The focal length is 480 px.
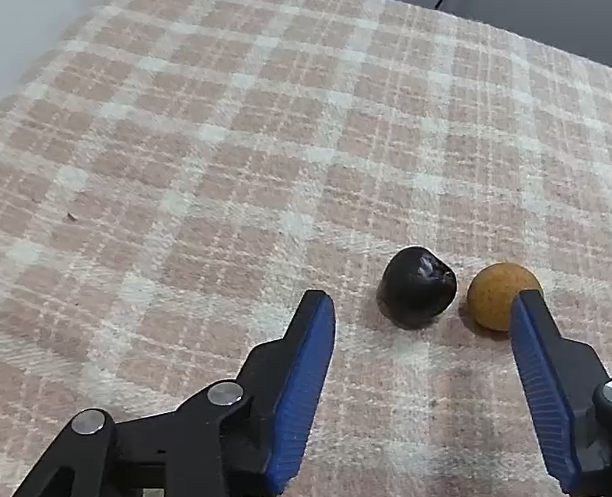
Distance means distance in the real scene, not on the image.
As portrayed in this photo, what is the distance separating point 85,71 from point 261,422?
0.21m

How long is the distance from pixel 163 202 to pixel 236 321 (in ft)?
0.19

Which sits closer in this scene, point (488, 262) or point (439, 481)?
point (439, 481)

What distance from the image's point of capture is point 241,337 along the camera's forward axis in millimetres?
154

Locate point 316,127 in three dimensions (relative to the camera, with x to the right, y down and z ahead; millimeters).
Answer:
(4, -54, 211)

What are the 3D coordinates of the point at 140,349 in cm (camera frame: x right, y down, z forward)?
(-5.5, 3.4, 14.8)

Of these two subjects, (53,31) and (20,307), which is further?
(53,31)

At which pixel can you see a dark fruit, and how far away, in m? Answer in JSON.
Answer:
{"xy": [418, 287], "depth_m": 0.154}

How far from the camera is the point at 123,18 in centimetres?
24.6

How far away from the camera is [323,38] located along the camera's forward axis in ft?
0.83

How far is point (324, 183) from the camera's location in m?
0.19

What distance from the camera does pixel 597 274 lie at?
0.586 feet

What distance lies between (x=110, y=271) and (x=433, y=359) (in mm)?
116

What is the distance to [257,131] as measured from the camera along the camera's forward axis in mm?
207

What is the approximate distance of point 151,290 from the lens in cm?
16.1

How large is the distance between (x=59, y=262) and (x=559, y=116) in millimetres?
260

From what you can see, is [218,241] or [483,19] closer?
[218,241]

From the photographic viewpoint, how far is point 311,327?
109 millimetres
